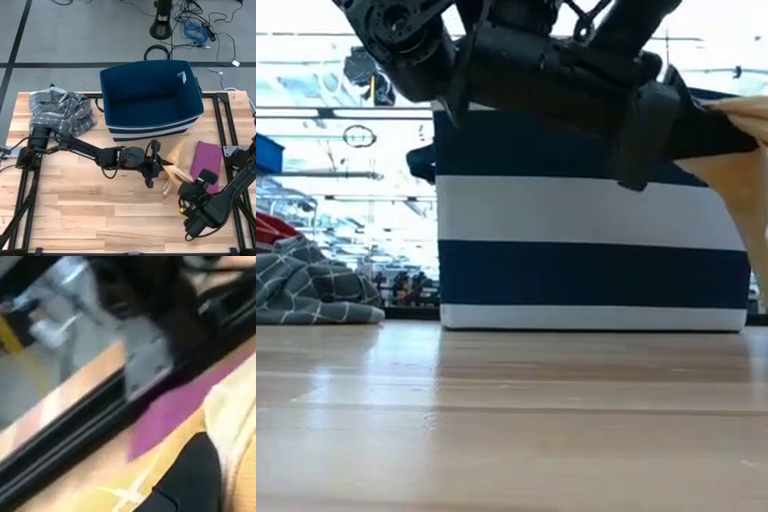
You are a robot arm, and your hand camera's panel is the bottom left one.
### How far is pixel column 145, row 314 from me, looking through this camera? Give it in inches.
14.8

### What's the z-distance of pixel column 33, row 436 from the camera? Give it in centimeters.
53.7

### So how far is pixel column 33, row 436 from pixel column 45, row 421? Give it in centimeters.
3.4

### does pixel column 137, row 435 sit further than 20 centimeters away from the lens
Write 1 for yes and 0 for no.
1

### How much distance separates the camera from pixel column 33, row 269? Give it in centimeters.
79.9

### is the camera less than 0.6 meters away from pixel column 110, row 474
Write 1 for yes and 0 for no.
1

